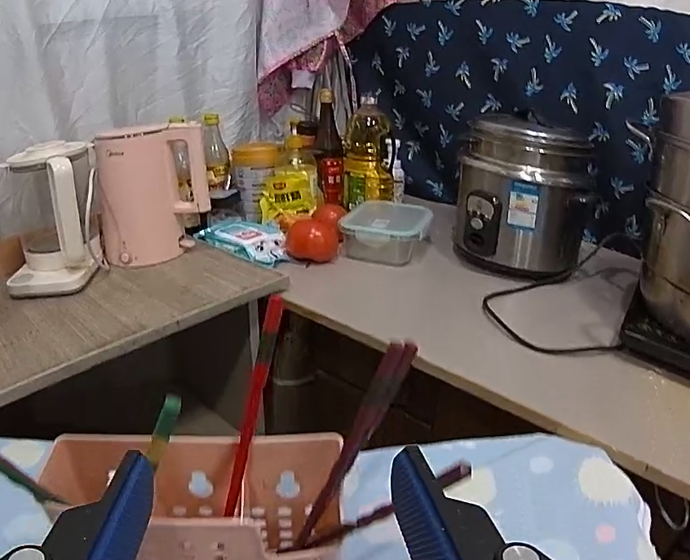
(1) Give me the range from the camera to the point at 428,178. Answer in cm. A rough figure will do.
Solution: 131 centimeters.
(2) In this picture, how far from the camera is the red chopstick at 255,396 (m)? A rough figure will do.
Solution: 0.29 meters.
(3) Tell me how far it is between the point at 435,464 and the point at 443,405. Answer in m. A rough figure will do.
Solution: 0.30 meters.
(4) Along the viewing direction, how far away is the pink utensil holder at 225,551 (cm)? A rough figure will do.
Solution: 25 centimeters.
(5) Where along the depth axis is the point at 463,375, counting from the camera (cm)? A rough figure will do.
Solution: 58 centimeters.
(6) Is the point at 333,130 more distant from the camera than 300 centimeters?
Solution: No.
